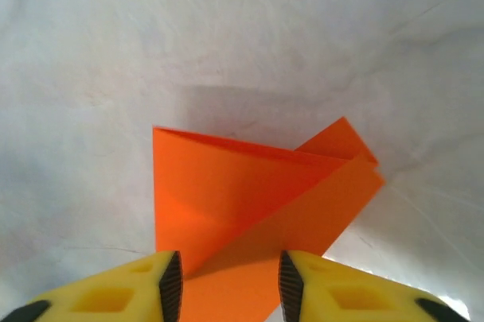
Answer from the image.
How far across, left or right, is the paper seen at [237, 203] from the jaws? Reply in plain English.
Something like 0.3 cm right.

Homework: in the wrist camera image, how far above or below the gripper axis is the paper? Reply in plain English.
Nudge it 0.3 cm up.

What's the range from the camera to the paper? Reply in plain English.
Estimated at 11.6 cm.

